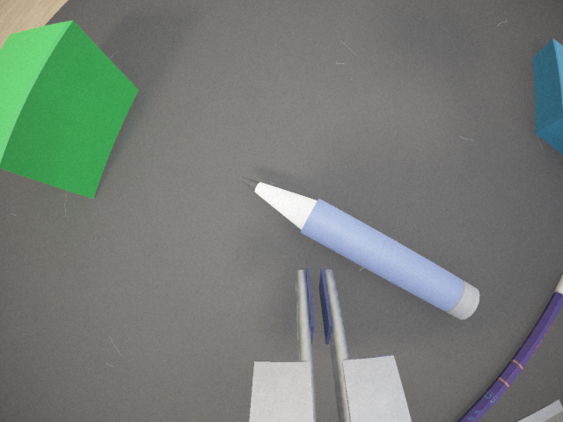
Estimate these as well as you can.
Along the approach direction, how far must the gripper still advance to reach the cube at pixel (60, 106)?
0.5 inches
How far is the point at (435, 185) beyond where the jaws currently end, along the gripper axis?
1.0 inches
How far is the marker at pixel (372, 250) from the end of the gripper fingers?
0.9 inches
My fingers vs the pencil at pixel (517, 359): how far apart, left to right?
Right 3.8 inches
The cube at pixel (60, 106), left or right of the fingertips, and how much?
Left 3.7 inches
